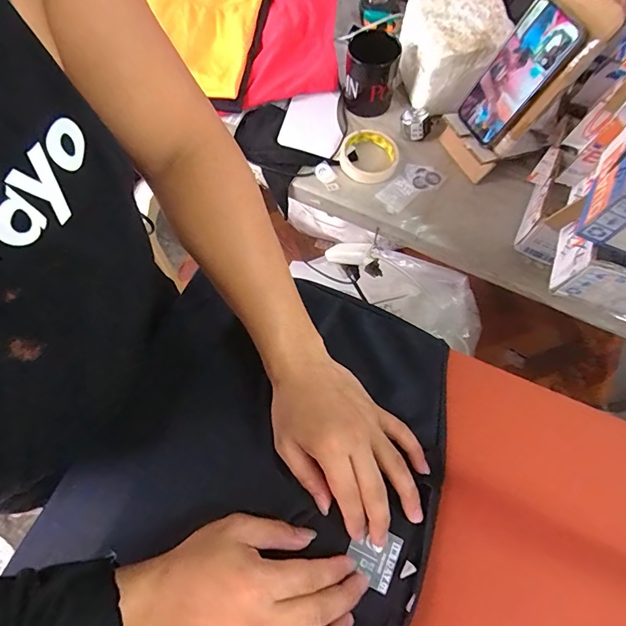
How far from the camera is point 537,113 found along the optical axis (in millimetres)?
555

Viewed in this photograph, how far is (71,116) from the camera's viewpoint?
0.207 m

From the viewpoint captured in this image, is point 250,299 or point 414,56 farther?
point 414,56

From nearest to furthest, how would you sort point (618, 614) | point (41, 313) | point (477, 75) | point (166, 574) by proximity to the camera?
point (41, 313)
point (166, 574)
point (618, 614)
point (477, 75)

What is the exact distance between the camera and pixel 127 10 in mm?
238

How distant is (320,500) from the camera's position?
345 mm

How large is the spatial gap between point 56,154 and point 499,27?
668 millimetres

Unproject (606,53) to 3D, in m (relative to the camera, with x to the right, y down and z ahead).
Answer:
(0.412, -0.365, 0.588)

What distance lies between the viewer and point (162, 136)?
0.969 ft

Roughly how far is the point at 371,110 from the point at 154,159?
501mm

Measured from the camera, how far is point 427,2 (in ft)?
2.066

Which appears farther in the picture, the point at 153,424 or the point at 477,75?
the point at 477,75

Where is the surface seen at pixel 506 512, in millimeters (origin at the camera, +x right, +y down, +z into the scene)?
(172, 179, 378)

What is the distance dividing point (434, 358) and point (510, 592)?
8.06 inches

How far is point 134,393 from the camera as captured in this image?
367 mm

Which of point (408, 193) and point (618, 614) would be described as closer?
point (618, 614)

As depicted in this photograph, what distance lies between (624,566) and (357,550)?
8.67 inches

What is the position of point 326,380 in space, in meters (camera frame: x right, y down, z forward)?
(0.011, 0.058, 0.359)

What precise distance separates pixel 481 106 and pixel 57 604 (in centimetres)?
71.5

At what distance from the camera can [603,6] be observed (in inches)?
18.62

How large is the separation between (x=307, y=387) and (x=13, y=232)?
23.4 cm

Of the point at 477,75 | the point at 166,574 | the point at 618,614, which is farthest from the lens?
the point at 477,75

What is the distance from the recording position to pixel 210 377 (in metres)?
0.398
